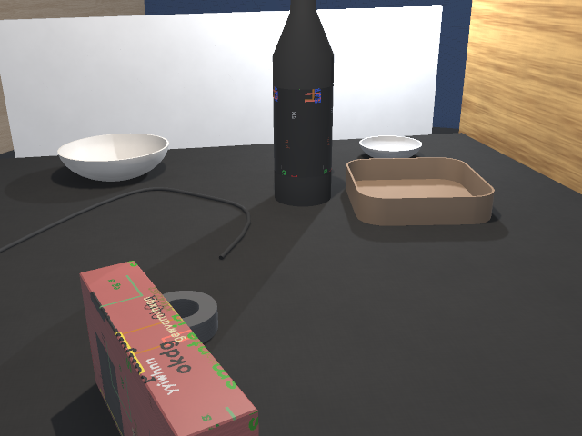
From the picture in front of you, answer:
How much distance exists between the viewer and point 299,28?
0.70m

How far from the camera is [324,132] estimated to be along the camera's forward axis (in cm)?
73.9

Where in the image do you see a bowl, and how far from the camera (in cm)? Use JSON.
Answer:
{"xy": [114, 151], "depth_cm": 95.3}

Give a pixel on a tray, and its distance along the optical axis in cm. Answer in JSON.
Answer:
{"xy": [417, 184], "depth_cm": 83.4}

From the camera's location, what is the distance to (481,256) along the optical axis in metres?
0.62

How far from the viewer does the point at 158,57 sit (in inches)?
45.25

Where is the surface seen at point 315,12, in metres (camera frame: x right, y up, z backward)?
(0.028, 0.245, -0.704)

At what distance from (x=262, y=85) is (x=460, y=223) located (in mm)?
628

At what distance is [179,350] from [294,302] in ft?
0.77

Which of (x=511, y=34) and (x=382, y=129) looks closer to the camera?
(x=511, y=34)

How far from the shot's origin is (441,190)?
0.81 metres

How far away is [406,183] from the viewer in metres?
0.84

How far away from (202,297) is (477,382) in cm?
22.8

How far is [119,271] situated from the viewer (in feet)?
1.29

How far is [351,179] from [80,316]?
1.288ft

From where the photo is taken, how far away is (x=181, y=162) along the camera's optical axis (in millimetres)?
961

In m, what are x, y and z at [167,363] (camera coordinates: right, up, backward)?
(-0.063, -0.074, -0.297)

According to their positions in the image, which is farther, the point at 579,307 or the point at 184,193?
the point at 184,193

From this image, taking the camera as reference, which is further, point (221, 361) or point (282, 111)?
point (282, 111)
